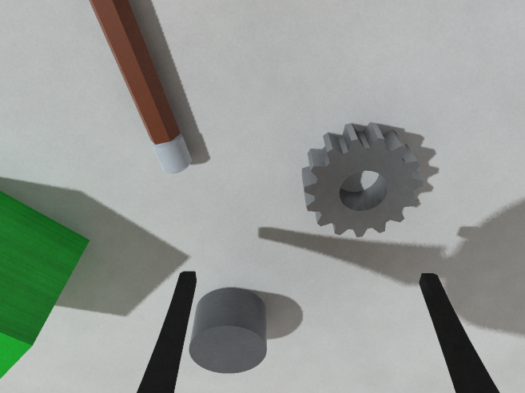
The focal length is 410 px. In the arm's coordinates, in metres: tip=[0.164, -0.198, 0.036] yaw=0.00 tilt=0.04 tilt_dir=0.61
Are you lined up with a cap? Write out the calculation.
Cap: pixel (229, 331)
Where the gripper would land: (302, 220)
Offset right in the picture: about -0.025 m
Offset up in the picture: about -0.036 m
Picture right, in the arm's axes = (cos(yaw), sin(yaw)) = (cos(0.00), sin(0.00)) = (1.000, 0.000)
Picture up, in the arm's axes = (-sin(yaw), cos(yaw)) = (0.000, 1.000)
Move = offset right * picture right + offset up * picture up = -0.025 * (1.000, 0.000) + (-0.036) * (0.000, 1.000) = (-0.025, -0.036) m
Goal = tip + move = (0.164, -0.198) + (-0.025, -0.036) = (0.139, -0.234) m
Length of the move = sqrt((-0.025)^2 + (-0.036)^2) = 0.044 m
Lined up (within 0.02 m)? 0.044 >= 0.02, so no
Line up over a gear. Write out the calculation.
Gear: pixel (351, 160)
Where the gripper would land: (302, 220)
Offset right in the picture: about 0.013 m
Offset up in the picture: about 0.030 m
Picture right, in the arm's axes = (cos(yaw), sin(yaw)) = (cos(0.00), sin(0.00)) = (1.000, 0.000)
Picture up, in the arm's axes = (-sin(yaw), cos(yaw)) = (0.000, 1.000)
Move = offset right * picture right + offset up * picture up = 0.013 * (1.000, 0.000) + 0.030 * (0.000, 1.000) = (0.013, 0.030) m
Goal = tip + move = (0.164, -0.198) + (0.013, 0.030) = (0.177, -0.168) m
Length of the move = sqrt(0.013^2 + 0.030^2) = 0.033 m
Lined up before moving (within 0.02 m)? 0.033 >= 0.02, so no
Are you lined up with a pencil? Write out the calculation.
Pencil: pixel (136, 66)
Where the gripper would land: (302, 220)
Offset right in the picture: about -0.045 m
Offset up in the picture: about 0.056 m
Picture right, in the arm's axes = (cos(yaw), sin(yaw)) = (cos(0.00), sin(0.00)) = (1.000, 0.000)
Picture up, in the arm's axes = (-sin(yaw), cos(yaw)) = (0.000, 1.000)
Move = offset right * picture right + offset up * picture up = -0.045 * (1.000, 0.000) + 0.056 * (0.000, 1.000) = (-0.045, 0.056) m
Goal = tip + move = (0.164, -0.198) + (-0.045, 0.056) = (0.119, -0.142) m
Length of the move = sqrt((-0.045)^2 + 0.056^2) = 0.072 m
Lined up (within 0.02 m)? 0.072 >= 0.02, so no
